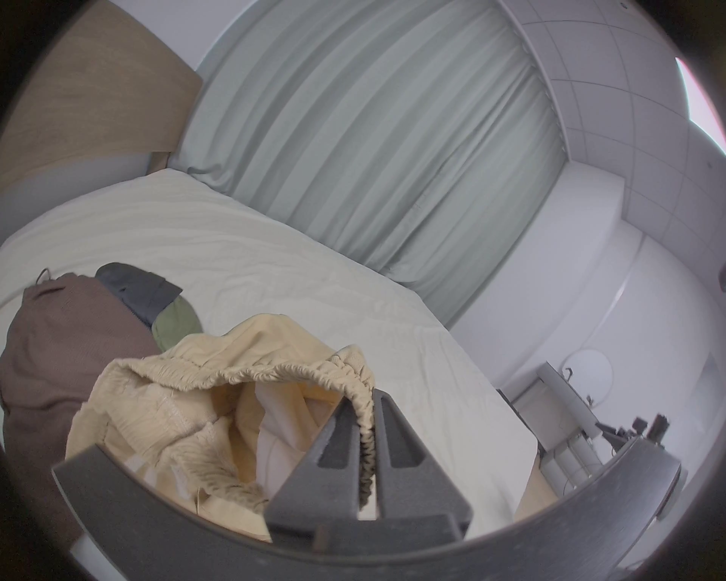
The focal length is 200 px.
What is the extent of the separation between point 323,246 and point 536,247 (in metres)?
2.150

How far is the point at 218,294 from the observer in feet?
1.153

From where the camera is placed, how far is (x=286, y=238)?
0.890 metres

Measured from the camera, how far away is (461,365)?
92.2 cm

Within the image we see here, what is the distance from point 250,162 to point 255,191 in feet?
0.529

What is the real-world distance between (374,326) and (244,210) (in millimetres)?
817

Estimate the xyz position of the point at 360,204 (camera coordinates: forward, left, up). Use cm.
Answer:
(114.6, 1.4, 53.2)

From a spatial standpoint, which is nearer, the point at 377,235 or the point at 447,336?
the point at 447,336

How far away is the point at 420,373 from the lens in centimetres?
60.0

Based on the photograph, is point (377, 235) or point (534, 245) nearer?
point (377, 235)

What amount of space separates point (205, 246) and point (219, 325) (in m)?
0.279

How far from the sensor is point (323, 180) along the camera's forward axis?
3.324ft

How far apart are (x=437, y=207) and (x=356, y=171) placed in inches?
26.53

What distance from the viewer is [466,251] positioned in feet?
5.354

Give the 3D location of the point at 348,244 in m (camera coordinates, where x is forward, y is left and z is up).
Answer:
(1.320, 0.098, 0.321)

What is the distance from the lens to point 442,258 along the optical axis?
5.163ft

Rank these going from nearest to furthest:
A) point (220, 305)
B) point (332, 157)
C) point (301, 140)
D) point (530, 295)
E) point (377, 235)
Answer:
point (220, 305)
point (301, 140)
point (332, 157)
point (377, 235)
point (530, 295)

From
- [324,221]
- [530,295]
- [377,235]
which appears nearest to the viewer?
[324,221]

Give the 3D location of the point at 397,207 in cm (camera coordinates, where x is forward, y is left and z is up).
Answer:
(125.5, -23.2, 56.8)

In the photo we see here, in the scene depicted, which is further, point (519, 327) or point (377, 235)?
point (519, 327)

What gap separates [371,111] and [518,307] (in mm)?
2098

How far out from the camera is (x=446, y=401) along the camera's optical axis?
1.771 feet

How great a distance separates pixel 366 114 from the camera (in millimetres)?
854
